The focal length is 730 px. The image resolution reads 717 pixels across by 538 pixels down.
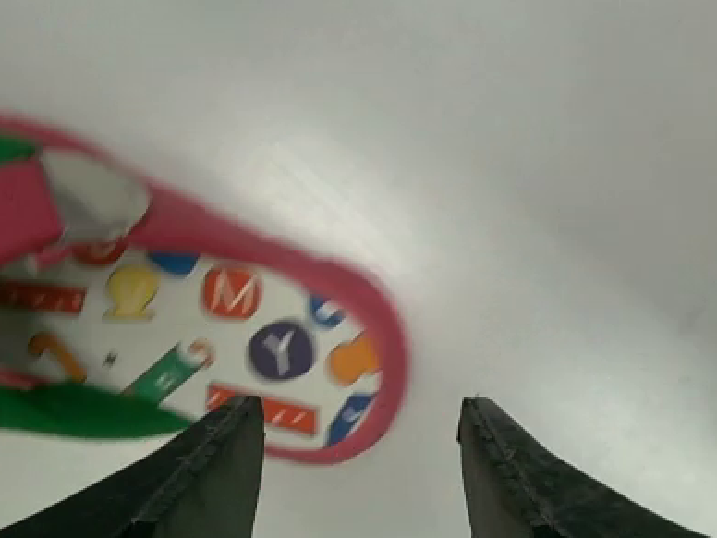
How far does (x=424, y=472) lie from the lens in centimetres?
31.2

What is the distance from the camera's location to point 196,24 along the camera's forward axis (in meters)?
0.322

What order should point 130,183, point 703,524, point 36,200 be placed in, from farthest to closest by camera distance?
point 703,524, point 130,183, point 36,200

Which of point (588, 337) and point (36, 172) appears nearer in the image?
point (36, 172)

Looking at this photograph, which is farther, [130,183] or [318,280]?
[318,280]

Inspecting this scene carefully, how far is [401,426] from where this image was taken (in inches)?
12.32

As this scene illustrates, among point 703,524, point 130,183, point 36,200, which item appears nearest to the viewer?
point 36,200

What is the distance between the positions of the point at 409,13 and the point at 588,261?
0.436 feet

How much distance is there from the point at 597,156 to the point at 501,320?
3.29 inches

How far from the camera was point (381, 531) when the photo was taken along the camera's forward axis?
0.311 metres

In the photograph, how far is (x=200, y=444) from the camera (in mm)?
113

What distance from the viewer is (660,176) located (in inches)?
12.52

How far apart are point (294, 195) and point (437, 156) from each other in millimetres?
64

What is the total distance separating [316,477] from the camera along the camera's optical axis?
12.28 inches

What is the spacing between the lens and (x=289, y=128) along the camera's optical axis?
0.319 meters

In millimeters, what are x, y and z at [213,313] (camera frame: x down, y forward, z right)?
(17, 281, -56)

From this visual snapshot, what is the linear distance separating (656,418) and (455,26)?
194mm

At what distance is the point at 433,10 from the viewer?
1.057 feet

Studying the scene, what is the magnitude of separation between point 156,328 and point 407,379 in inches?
4.24

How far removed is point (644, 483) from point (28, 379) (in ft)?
0.863

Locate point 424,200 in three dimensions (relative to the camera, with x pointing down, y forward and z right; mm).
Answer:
(-29, 318, 29)

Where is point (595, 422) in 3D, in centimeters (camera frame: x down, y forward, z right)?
(6.8, 31.3, 10.6)

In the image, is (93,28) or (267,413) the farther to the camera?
(93,28)
